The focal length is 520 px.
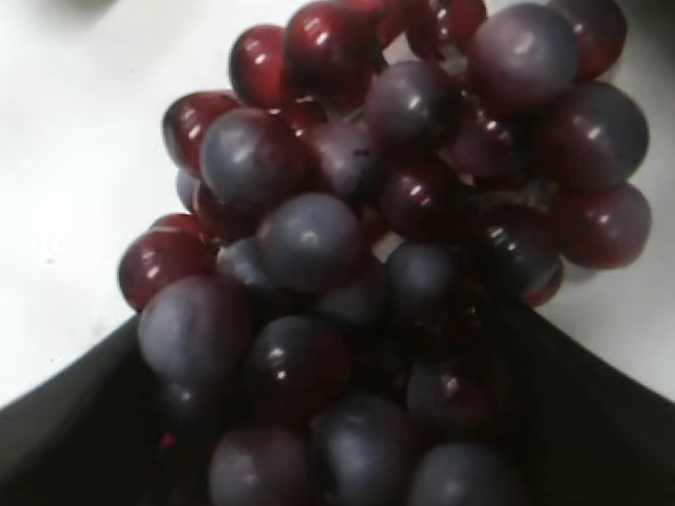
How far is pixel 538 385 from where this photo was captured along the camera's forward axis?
0.310 ft

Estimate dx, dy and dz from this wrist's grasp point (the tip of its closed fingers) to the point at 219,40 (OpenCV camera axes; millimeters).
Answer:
(-32, -80, 25)

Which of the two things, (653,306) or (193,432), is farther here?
(653,306)

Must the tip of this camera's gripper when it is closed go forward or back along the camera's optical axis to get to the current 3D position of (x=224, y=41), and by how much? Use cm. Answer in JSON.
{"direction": "forward", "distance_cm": 2.5}

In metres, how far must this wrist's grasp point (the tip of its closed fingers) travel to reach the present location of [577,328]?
0.057

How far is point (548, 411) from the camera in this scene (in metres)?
0.092

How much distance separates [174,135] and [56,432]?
0.060 m

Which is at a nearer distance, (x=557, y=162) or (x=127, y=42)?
(x=557, y=162)

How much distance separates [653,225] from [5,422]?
0.128 metres

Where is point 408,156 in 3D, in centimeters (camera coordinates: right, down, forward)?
(1.2, -1.4, 9.4)

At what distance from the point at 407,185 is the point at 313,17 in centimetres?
3.6

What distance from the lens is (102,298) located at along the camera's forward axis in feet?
0.532

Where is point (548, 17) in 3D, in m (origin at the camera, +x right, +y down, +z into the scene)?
(0.034, -0.035, 0.084)

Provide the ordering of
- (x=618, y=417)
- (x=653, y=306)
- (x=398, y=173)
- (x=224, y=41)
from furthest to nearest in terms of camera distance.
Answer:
(x=224, y=41) > (x=653, y=306) > (x=398, y=173) > (x=618, y=417)

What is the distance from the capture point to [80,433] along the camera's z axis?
7.5 centimetres

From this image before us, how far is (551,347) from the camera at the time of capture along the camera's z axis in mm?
95

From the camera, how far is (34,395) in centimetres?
8.1

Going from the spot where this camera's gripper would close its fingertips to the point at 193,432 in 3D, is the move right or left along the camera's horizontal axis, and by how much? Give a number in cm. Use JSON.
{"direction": "left", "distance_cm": 2.5}

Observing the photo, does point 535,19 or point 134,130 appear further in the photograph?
point 134,130

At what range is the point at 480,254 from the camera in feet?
0.333

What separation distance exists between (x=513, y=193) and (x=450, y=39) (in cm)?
3.3

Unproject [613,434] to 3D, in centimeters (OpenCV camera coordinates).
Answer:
(3.8, 2.8, 7.2)

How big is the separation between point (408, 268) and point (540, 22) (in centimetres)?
4.7

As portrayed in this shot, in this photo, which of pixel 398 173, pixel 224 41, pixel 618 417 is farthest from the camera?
pixel 224 41

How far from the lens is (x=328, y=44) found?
95 millimetres

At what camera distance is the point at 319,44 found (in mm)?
95
